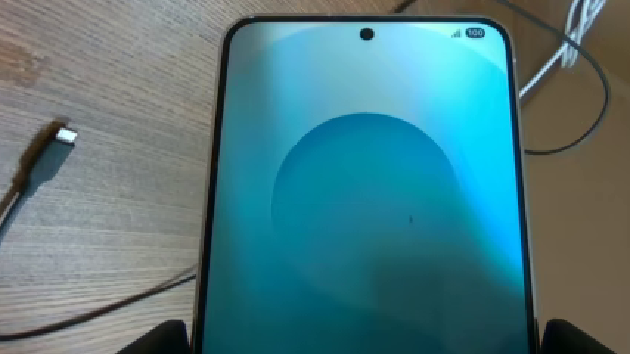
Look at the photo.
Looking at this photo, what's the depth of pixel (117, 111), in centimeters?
25.7 cm

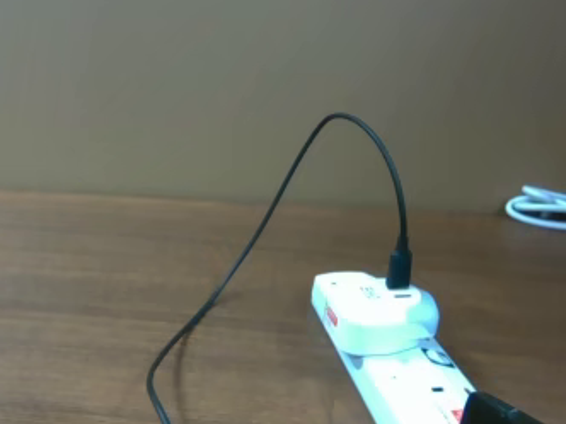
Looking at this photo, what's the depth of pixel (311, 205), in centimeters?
64.8 cm

